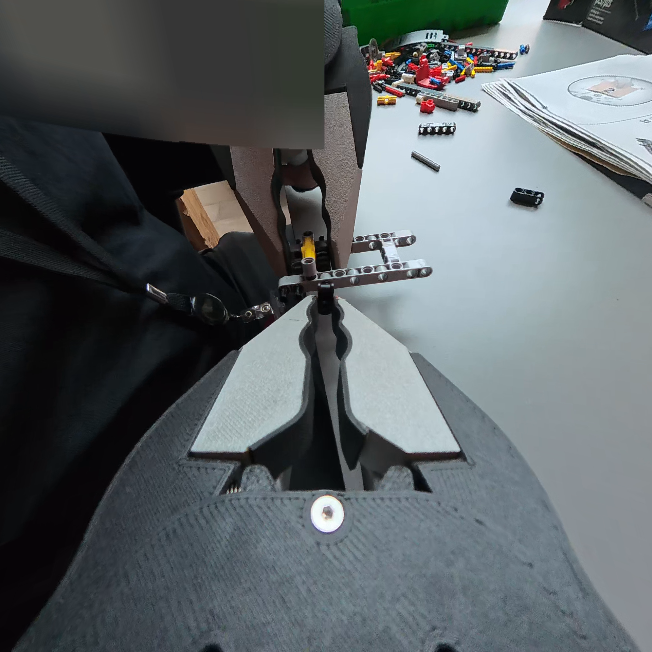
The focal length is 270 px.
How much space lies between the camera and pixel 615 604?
10.6 cm

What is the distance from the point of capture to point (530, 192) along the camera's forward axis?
22.8cm

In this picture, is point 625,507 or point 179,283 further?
point 179,283

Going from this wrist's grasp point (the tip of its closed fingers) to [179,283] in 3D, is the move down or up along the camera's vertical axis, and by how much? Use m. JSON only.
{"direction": "up", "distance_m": 0.020}

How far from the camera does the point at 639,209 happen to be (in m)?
0.21

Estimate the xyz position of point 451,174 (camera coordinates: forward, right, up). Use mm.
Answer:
(265, 122, 147)

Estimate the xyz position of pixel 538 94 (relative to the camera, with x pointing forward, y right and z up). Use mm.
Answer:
(320, 249, 271)

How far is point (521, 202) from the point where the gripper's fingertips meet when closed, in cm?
20.6

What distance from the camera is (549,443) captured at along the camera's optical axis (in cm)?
13.8

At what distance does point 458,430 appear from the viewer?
0.07 m

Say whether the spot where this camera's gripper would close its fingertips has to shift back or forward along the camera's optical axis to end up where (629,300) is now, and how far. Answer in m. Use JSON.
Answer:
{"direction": "forward", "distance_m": 0.022}

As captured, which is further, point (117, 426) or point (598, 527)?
point (117, 426)

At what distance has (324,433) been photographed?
0.15 metres

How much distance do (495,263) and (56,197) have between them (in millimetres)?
291

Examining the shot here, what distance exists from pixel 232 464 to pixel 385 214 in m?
0.24

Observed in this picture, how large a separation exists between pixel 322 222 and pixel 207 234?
990 millimetres

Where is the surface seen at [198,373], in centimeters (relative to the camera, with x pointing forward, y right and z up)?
(20.3, -9.4, -3.5)

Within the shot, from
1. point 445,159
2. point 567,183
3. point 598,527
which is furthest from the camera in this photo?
point 445,159

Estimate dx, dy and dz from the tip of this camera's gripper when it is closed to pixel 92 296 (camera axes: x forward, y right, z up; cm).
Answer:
(1.2, -14.0, 0.4)

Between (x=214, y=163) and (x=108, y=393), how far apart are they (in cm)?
29.8

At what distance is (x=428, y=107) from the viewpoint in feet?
1.08

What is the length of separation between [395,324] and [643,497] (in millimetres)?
137

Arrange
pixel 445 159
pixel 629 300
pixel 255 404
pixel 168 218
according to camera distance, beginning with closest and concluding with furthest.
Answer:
pixel 255 404, pixel 629 300, pixel 445 159, pixel 168 218

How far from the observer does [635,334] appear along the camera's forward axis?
6.37 inches

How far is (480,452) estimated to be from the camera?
6.4 centimetres

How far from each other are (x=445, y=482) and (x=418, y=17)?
68.8 cm

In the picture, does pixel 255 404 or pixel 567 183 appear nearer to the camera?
pixel 255 404
